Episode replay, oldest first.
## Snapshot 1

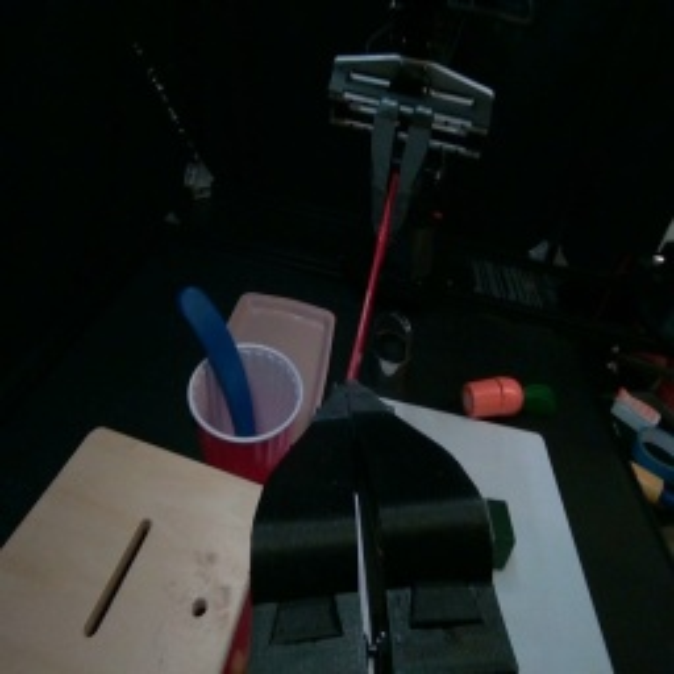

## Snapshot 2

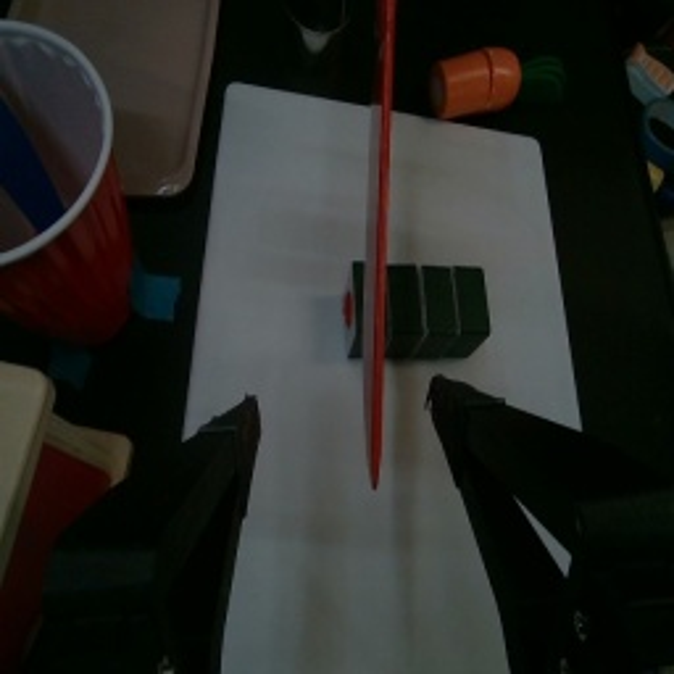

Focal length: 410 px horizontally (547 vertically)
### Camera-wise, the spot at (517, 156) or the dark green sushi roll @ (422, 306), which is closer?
dark green sushi roll @ (422, 306)

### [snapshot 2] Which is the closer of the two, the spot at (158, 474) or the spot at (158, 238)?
spot at (158, 474)

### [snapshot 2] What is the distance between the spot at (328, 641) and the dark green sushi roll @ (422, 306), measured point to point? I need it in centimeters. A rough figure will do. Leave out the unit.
18

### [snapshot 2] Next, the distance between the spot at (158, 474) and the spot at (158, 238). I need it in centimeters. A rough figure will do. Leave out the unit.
26

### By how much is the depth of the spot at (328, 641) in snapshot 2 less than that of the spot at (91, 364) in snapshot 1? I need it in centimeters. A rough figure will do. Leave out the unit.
25

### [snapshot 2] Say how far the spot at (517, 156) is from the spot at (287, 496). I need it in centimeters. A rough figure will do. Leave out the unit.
32

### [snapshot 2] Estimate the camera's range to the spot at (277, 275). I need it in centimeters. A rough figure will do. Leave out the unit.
32

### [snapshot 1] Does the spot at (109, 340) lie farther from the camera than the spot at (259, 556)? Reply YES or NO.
YES

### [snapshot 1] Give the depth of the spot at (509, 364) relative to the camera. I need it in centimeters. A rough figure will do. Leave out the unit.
61

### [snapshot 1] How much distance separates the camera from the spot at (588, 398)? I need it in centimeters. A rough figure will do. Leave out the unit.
58

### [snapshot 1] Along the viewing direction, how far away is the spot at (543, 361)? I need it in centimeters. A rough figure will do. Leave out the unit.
62

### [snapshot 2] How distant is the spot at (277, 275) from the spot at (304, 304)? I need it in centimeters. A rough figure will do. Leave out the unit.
3

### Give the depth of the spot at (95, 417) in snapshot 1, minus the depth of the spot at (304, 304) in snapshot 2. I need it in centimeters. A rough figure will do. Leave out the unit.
13

